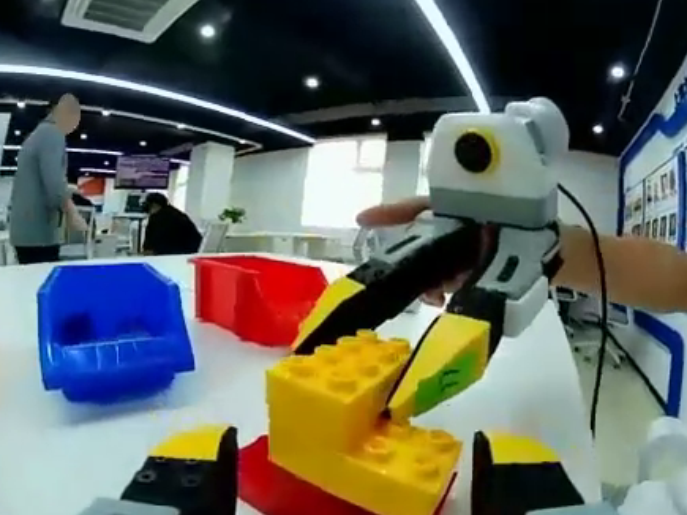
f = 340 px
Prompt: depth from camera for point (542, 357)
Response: 355mm.

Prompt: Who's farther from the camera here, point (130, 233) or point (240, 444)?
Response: Point (130, 233).

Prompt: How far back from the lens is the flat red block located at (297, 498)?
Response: 110mm.

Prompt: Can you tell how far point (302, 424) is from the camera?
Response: 99mm.

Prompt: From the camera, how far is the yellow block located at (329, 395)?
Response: 94mm.

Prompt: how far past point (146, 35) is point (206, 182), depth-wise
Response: 3449mm.

